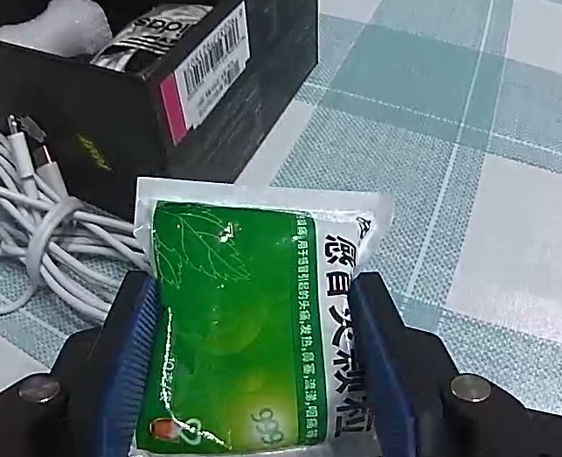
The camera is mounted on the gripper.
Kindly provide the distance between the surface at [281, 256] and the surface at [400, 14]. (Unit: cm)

23.5

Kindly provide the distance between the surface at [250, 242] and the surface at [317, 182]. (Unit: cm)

10.7

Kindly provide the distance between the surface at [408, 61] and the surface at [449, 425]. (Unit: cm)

23.0

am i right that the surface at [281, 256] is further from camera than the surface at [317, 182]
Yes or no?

No.

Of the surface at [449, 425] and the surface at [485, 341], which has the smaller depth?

surface at [449, 425]

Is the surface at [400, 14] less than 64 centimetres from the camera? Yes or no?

Yes.

